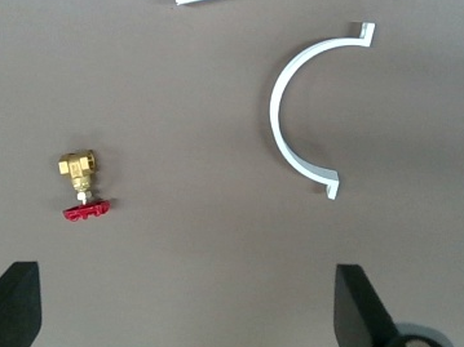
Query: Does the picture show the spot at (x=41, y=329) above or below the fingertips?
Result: The spot at (x=41, y=329) appears below the fingertips in the picture.
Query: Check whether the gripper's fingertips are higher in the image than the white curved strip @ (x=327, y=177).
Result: No.
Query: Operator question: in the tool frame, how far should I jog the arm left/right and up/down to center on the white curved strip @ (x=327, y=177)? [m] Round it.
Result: It's 0.13 m right and 0.06 m down in the gripper's frame.
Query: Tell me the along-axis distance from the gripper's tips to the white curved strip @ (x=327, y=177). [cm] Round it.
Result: Roughly 39 cm ahead of the tips.
